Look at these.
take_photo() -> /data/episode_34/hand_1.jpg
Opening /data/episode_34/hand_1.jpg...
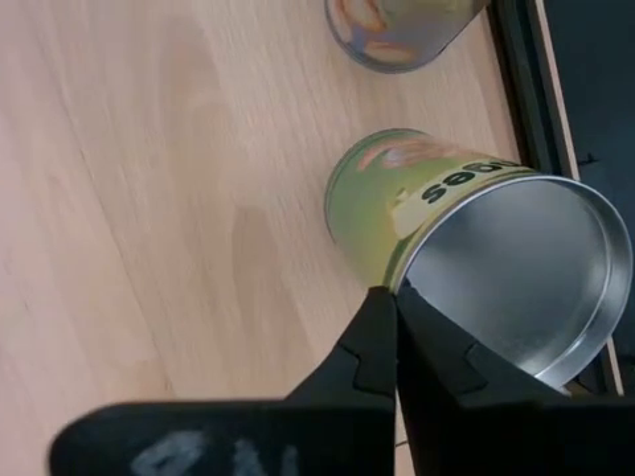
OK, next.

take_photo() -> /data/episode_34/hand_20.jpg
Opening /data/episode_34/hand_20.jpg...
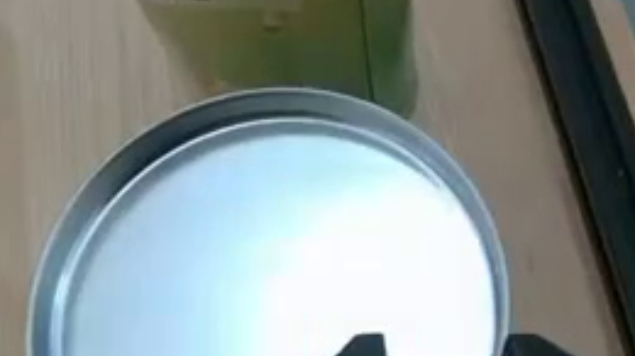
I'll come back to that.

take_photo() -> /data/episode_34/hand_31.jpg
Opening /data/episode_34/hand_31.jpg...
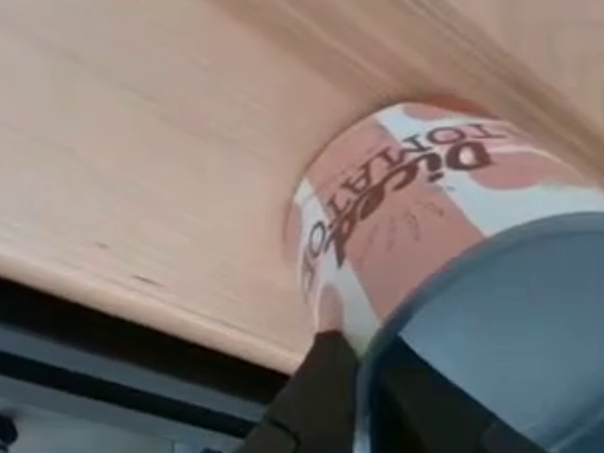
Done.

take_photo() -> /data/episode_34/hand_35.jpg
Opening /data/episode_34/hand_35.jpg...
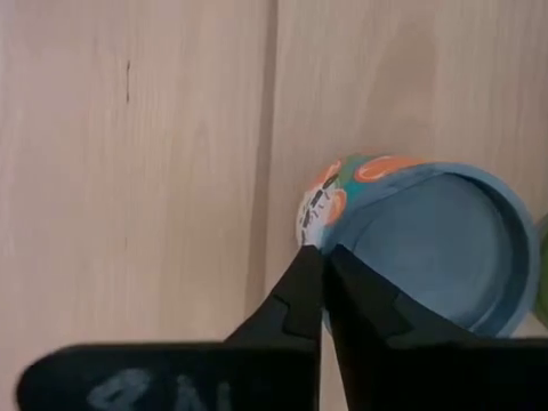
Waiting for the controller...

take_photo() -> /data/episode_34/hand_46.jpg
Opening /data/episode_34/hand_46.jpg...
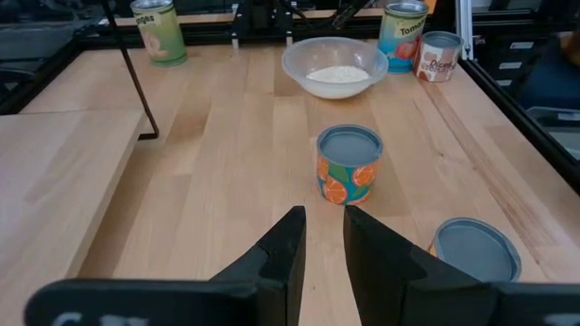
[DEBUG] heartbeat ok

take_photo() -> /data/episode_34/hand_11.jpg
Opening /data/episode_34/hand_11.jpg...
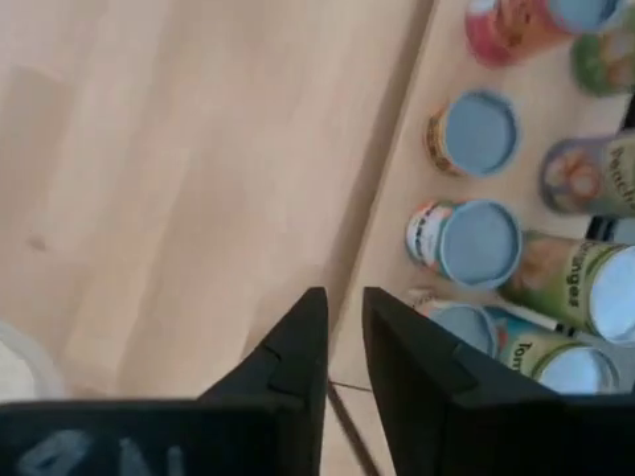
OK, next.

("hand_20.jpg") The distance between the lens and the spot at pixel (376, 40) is 7.5 in.
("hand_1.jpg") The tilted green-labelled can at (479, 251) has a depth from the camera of 5.4 in.
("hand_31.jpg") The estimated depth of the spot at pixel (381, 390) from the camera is 3.4 in.
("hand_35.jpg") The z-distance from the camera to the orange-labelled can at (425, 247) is 4.7 in.
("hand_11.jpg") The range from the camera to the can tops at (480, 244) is 12.3 in.
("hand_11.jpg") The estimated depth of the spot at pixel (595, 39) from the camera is 14.2 in.
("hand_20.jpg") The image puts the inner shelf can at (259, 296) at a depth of 4.5 in.
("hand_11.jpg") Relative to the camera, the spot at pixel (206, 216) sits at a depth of 14.2 in.
